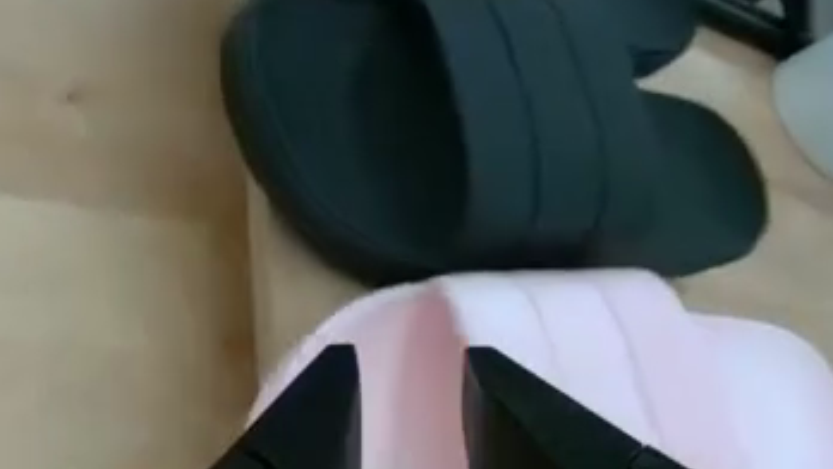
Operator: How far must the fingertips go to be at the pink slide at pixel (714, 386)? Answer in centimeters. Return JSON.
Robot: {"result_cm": 13.8}
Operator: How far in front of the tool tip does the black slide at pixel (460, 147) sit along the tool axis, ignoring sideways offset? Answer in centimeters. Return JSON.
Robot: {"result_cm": 11.2}
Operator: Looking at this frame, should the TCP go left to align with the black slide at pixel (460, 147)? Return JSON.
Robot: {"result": false}
